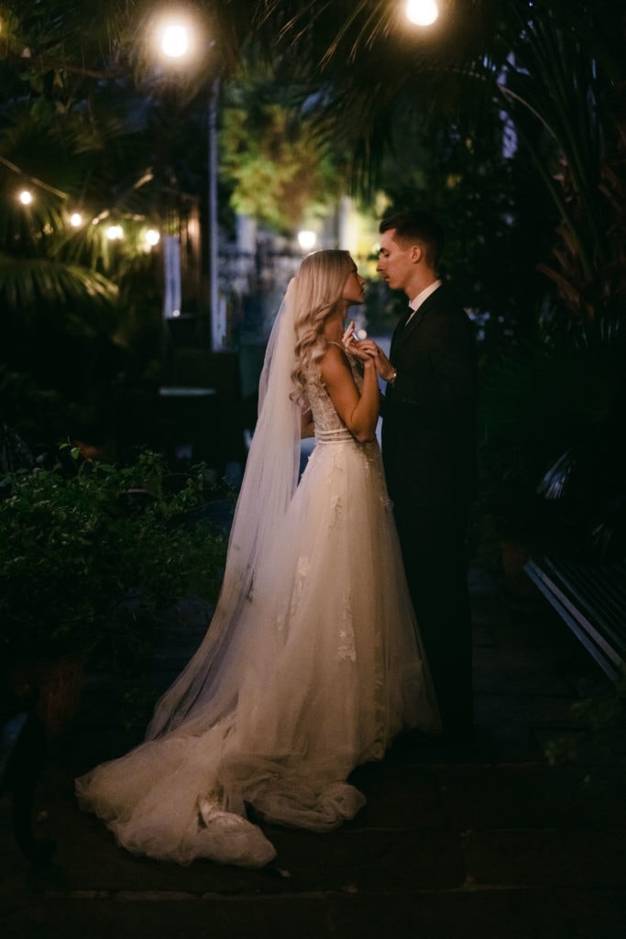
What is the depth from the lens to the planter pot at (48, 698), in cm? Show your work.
Opposite edges: (51, 660), (51, 744)
Actual size parallel to the image plane ≈ 32.5 cm
Apparent size = 744 − 660 = 84 px
Focal length ≈ 1050 px
Distance = focal length × actual size / apparent size = 1050 × 32.5 / 84 = 406.2 cm
